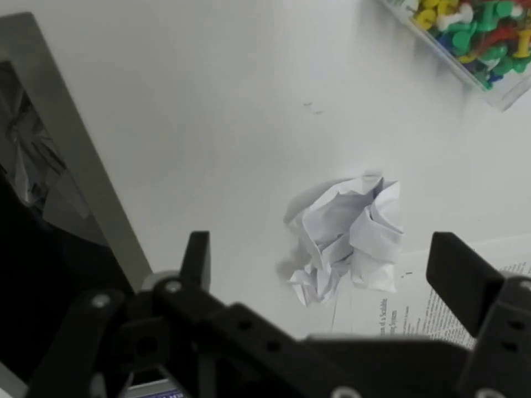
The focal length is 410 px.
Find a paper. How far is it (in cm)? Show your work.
Position in the image: (348, 231)
Opposite edges: (299, 241), (402, 234)
Size in pixels = √((402 − 299)² + (241 − 234)²) = 103 px
Real size ≈ 6.9 cm
Depth = focal length × real size ÷ size in pixels = 410 × 6.9 ÷ 103 = 27.5 cm
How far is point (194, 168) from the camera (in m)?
0.228
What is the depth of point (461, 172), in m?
0.261
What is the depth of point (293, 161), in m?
0.235
